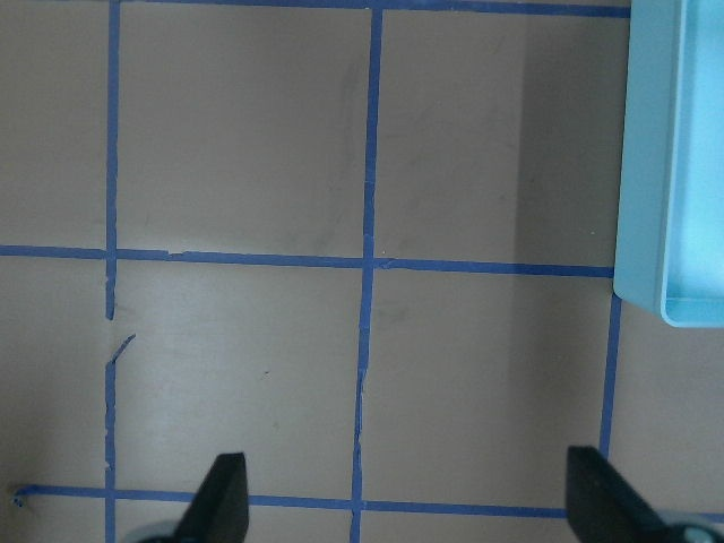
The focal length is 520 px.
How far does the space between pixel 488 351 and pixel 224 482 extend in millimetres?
413

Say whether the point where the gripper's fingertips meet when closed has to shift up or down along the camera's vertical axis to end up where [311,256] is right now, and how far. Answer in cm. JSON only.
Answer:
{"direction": "up", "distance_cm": 7.1}

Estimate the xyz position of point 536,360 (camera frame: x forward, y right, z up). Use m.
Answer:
(0.510, 0.164, -0.090)

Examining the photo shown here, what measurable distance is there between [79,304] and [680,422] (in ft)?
1.97

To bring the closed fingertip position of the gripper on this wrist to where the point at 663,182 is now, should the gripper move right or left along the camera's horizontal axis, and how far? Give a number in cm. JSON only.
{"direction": "right", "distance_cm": 21.9}

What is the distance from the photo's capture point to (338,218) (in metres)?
0.50

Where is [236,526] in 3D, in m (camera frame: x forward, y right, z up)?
(0.134, -0.034, -0.067)

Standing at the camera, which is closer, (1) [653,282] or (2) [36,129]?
(1) [653,282]

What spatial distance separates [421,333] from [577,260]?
165 millimetres

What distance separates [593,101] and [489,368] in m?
0.27

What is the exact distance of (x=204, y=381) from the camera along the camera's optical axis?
51.5 centimetres

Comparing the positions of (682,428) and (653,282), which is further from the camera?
(682,428)

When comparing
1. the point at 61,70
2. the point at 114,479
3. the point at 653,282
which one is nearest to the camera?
the point at 653,282

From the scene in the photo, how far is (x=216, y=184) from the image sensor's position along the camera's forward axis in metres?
0.50

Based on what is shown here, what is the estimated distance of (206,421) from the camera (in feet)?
1.70

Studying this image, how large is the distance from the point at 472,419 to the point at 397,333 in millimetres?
113

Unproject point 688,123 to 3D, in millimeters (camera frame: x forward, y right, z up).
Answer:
(487, 299, 135)

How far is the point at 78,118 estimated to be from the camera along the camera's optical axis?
49.4cm

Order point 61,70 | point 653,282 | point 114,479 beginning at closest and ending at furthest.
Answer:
point 653,282 → point 61,70 → point 114,479

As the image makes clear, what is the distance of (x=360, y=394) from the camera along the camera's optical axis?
51.4 centimetres

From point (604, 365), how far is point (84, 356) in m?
0.51

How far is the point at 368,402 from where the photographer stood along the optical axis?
51.5 cm

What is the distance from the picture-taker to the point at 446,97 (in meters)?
0.49

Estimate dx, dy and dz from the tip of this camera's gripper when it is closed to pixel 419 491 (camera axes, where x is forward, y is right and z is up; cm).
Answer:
(36.2, 3.9, -16.3)

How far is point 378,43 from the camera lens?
0.48 metres

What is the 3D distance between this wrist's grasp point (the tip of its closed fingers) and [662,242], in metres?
0.34
